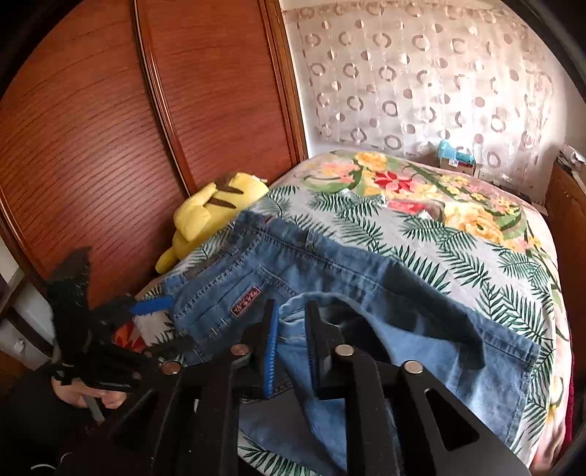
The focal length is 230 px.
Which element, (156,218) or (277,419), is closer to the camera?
(277,419)

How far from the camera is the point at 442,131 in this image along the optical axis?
4.307 ft

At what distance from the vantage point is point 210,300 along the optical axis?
305 millimetres

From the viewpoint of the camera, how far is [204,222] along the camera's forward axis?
0.604 metres

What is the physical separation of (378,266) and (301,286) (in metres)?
0.106

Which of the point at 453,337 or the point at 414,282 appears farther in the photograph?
the point at 414,282

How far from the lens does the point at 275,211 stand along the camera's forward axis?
484 millimetres

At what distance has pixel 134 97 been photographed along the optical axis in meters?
0.498

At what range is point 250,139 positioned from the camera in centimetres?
96.7

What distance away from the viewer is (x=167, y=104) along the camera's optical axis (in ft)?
1.932

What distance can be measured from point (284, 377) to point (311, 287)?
0.123 metres

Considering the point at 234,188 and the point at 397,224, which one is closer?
the point at 397,224

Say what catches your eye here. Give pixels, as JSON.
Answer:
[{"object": "wooden wardrobe", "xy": [110, 128]}]

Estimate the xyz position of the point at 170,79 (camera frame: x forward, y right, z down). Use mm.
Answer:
(549, -433, -617)

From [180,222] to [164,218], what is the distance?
244mm

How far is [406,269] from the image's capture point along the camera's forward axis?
260 millimetres

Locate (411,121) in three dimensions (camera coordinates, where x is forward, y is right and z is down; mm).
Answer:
(1417, 980, -1055)
